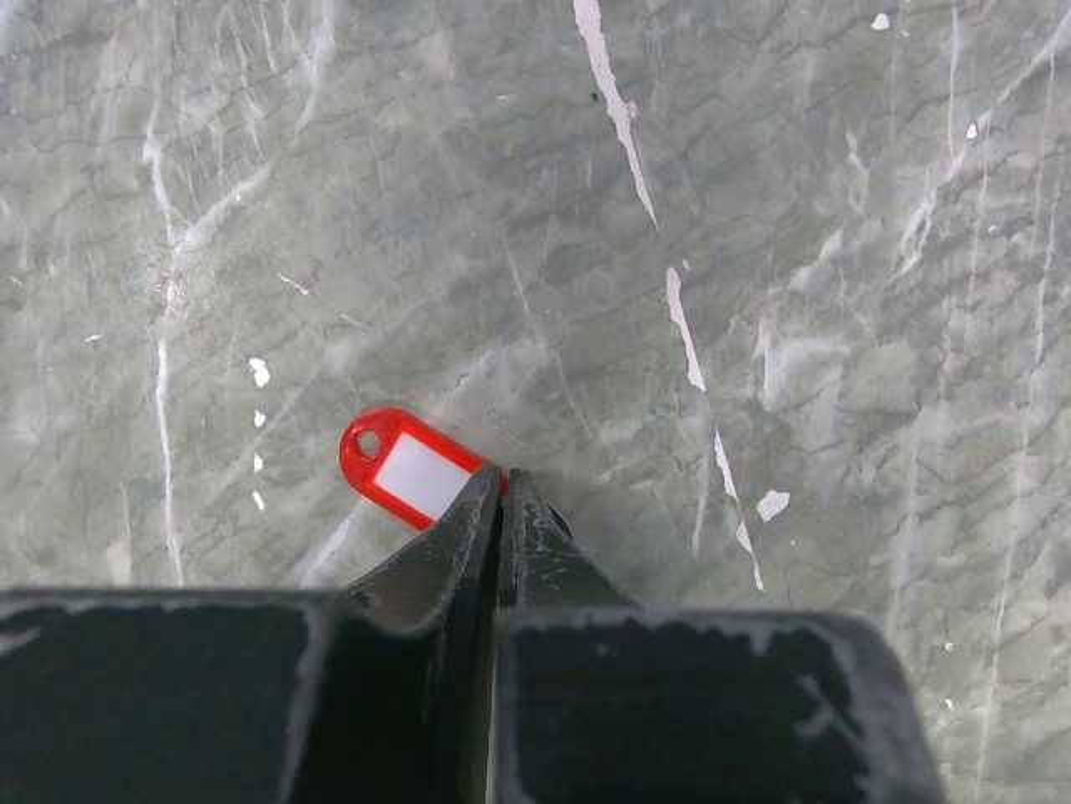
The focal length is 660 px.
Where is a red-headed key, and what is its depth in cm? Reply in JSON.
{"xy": [399, 461], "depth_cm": 15.7}
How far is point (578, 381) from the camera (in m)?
0.159
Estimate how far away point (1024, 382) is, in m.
0.165
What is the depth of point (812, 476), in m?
0.163
